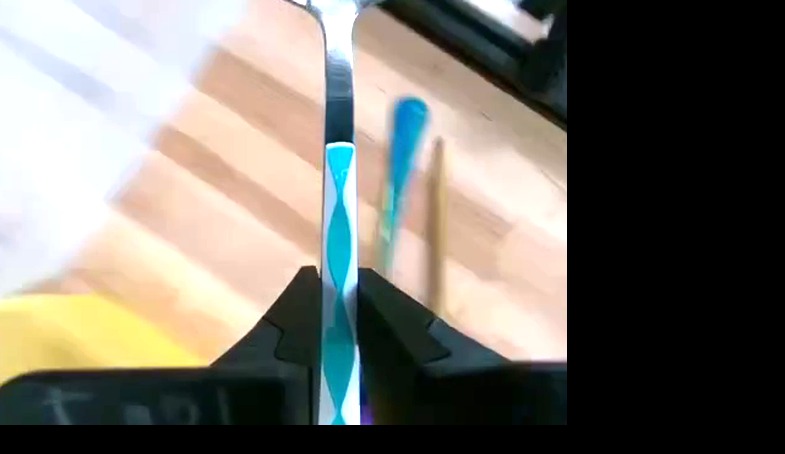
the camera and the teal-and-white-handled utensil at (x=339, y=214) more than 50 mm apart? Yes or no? Yes.
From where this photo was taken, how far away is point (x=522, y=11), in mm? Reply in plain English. Roughly 210 mm from the viewpoint.
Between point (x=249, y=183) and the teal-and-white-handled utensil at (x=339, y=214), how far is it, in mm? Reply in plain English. That's roughly 149 mm.
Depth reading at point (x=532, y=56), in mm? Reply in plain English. Somewhere near 202 mm.
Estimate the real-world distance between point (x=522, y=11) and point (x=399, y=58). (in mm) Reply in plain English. Looks like 69 mm.
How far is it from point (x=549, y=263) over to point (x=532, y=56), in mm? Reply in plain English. About 115 mm, straight-line.
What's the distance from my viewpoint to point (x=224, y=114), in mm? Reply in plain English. I'd say 238 mm.
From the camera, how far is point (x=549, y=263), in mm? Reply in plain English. I'd estimate 219 mm.
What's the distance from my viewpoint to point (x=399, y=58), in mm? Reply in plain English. 227 mm.
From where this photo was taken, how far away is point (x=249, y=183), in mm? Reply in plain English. About 236 mm from the camera.
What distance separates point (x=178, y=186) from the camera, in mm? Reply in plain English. It's 240 mm away.
